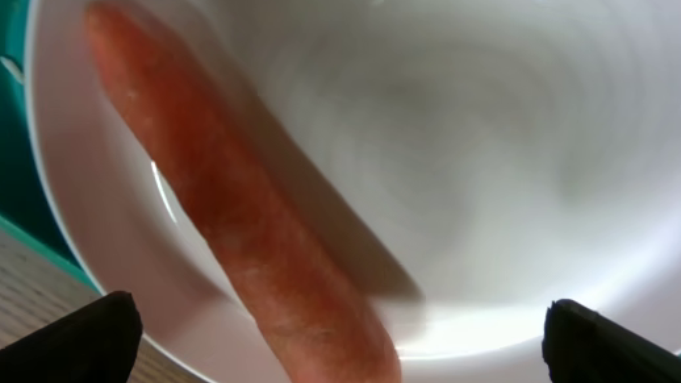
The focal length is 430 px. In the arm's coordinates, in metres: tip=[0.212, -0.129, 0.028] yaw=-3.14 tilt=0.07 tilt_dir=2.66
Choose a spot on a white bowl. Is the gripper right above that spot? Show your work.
White bowl: at (504, 73)
Spot straight below the gripper: (335, 273)
Error right in the picture ≈ 0.043 m
Error up in the picture ≈ 0.045 m
Picture right, in the arm's axes = (cos(yaw), sin(yaw)) = (cos(-3.14), sin(-3.14)) = (-1.000, -0.002)
Picture up, in the arm's axes = (-sin(yaw), cos(yaw)) = (0.002, -1.000)
Move = error right × picture right + error up × picture up = 0.043 × (-1.000, -0.002) + 0.045 × (0.002, -1.000) = (-0.043, -0.045) m
New position = tip + move = (0.212, -0.129) + (-0.043, -0.045) = (0.169, -0.174) m
Length of the move = √((-0.043)² + (-0.045)²) = 0.062 m
Lined up (within 0.02 m)? 0.062 ≥ 0.02, so no
